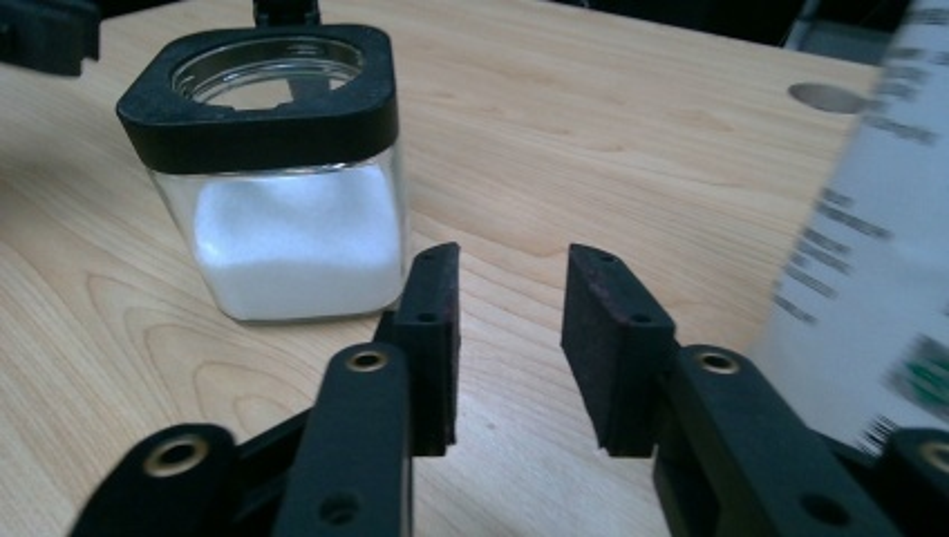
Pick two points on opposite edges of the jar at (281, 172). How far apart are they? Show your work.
True size: about 6.7 cm
Opposite edges: (156, 184), (398, 161)
Size in pixels = sqrt((398 - 156)^2 + (184 - 161)^2) = 243 px
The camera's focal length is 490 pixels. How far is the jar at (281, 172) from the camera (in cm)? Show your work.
Distance = focal length * true size / size in pixels = 490 * 6.7 / 243 = 13.5 cm
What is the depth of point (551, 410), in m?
0.154
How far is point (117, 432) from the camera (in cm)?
14.6
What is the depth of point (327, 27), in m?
0.168
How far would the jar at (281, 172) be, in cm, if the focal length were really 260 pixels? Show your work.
Distance = focal length * true size / size in pixels = 260 * 6.7 / 243 = 7.2 cm
